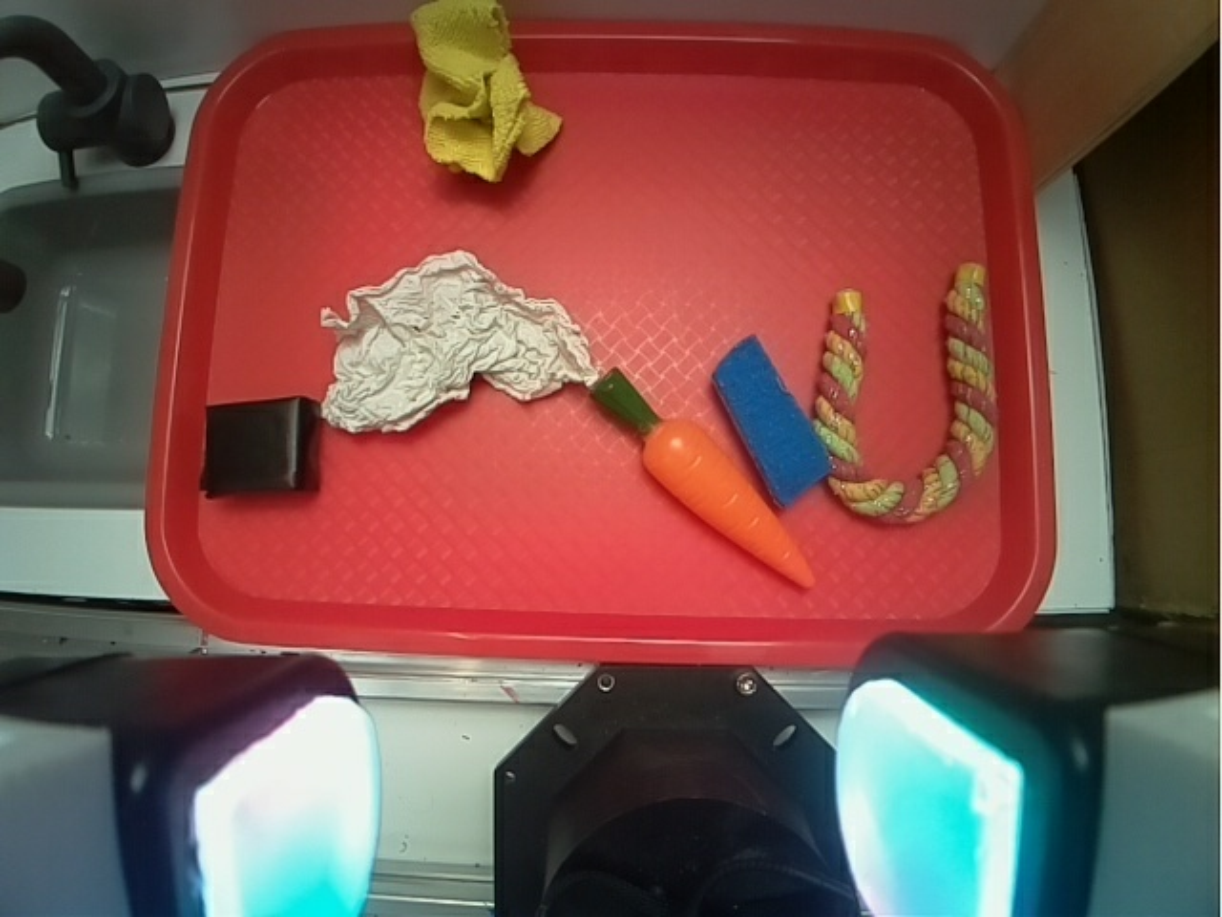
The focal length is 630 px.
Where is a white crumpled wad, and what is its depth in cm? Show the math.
Pixel: (442, 344)
Edge pixels: (333, 362), (564, 311)
Size in the image = √((564 − 333)² + (362 − 311)²) = 237 px
Actual size ≈ 11.2 cm
Distance from the camera = focal length × actual size ÷ size in the image = 630 × 11.2 ÷ 237 = 29.8 cm
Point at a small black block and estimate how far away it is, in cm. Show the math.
Pixel: (260, 446)
Edge pixels: (257, 402), (263, 493)
Size in the image = √((263 − 257)² + (493 − 402)²) = 91 px
Actual size ≈ 4.3 cm
Distance from the camera = focal length × actual size ÷ size in the image = 630 × 4.3 ÷ 91 = 29.8 cm
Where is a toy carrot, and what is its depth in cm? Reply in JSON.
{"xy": [716, 488], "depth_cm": 27.7}
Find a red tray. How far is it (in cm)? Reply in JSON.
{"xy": [575, 595], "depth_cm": 29.1}
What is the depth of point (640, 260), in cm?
30.7
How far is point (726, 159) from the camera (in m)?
0.312
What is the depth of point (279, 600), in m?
0.293
